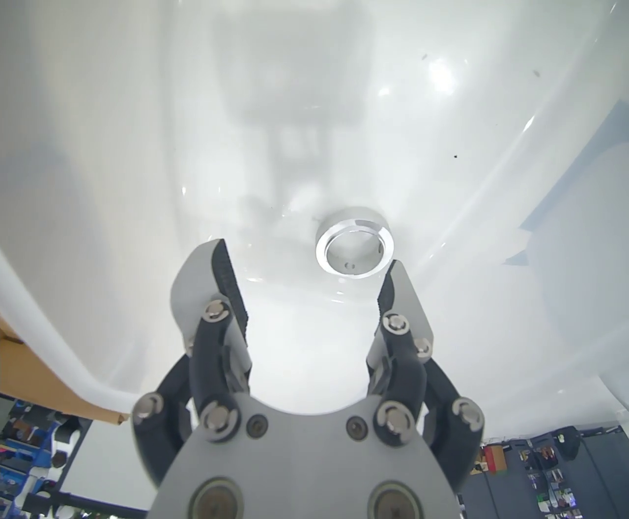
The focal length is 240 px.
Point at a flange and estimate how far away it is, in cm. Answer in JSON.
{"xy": [355, 240], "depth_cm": 15.5}
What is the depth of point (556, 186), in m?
0.13
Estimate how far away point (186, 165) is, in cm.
13.1
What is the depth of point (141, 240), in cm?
16.9
